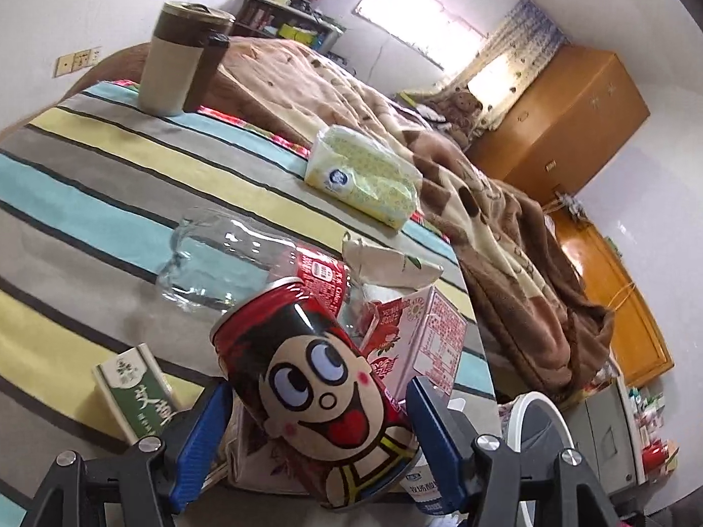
Q1. What does the red cartoon can measure across? Answer in a sentence.
A1. That'd be about 43 mm.

Q2. The striped bedspread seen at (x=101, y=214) — depth? Tell me briefly.
A2. Estimated at 177 mm.

Q3. Measure the straight-line distance from the red cartoon can seen at (x=298, y=372) to the striped bedspread seen at (x=101, y=214). Answer in a sentence.
A3. I'd say 191 mm.

